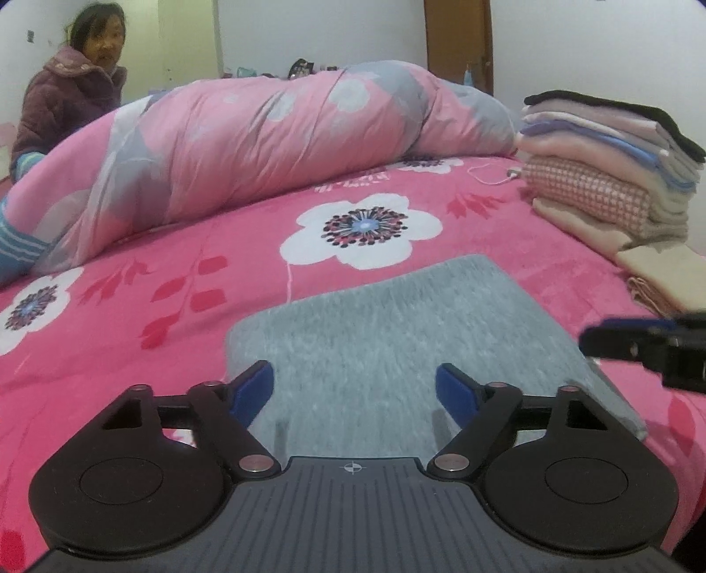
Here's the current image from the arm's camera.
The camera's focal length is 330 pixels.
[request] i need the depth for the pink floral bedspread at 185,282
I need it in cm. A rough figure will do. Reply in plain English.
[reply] The pink floral bedspread at 185,282 is at a depth of 40 cm.
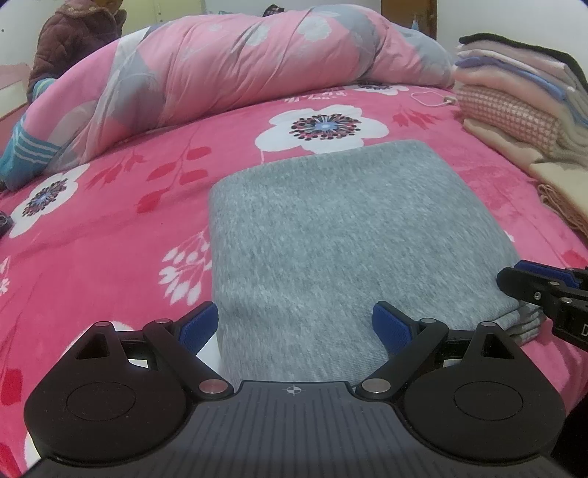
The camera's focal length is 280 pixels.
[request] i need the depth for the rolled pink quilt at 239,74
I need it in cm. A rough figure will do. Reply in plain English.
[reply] The rolled pink quilt at 239,74 is at a depth of 52 cm.
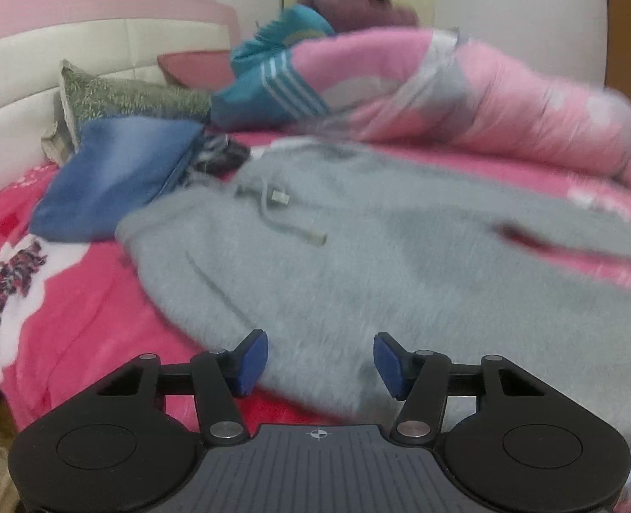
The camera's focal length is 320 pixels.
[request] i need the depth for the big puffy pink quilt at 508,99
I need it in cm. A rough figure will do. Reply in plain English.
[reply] The big puffy pink quilt at 508,99 is at a depth of 52 cm.
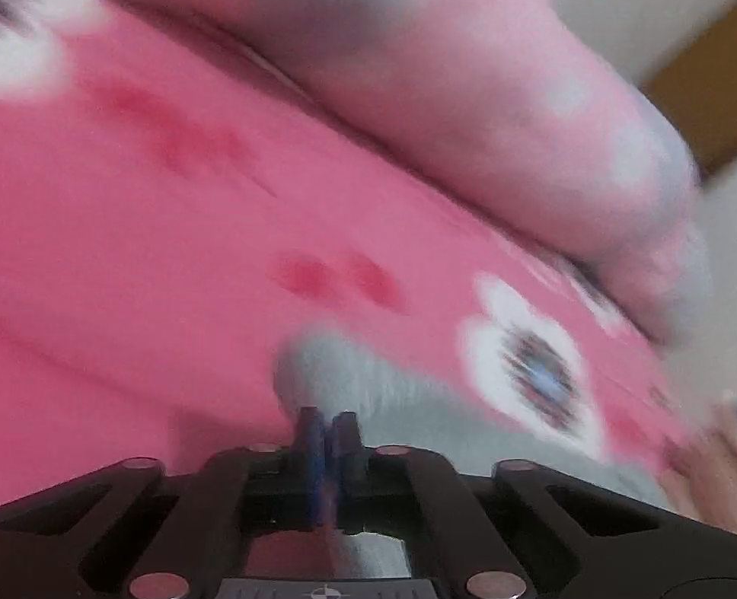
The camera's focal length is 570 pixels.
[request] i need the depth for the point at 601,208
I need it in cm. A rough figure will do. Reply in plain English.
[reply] The point at 601,208 is at a depth of 68 cm.
